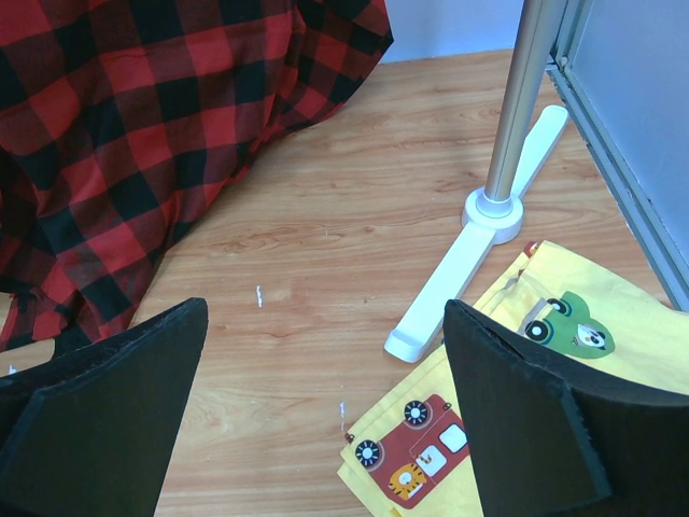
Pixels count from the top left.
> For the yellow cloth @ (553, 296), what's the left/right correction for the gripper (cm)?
19.5 right
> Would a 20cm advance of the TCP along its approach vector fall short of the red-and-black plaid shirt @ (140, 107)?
Yes.
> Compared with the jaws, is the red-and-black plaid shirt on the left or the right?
left
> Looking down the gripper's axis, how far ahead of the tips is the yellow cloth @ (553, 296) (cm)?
13.0
